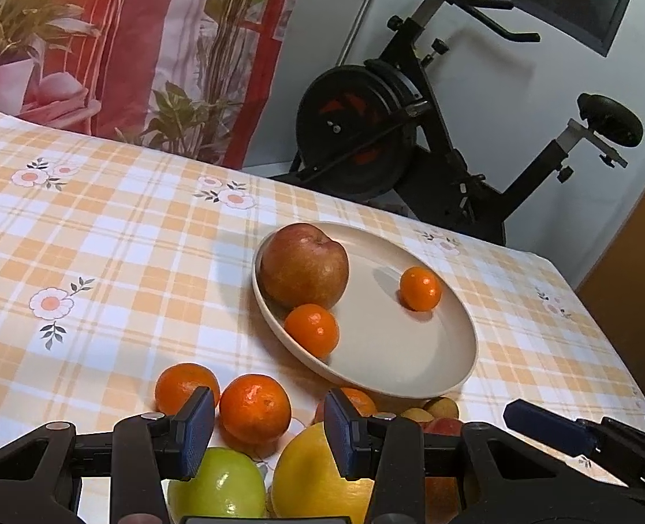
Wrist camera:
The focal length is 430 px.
Of the green apple located at [218, 488] and the brown-red apple located at [305, 266], the one in front from the camera's view is the green apple.
In this image, the depth of the printed backdrop located at [45, 20] is roughly forty-four centimetres.
From the lens, the exercise bike located at [420, 136] is about one hundred thirty-four centimetres away.
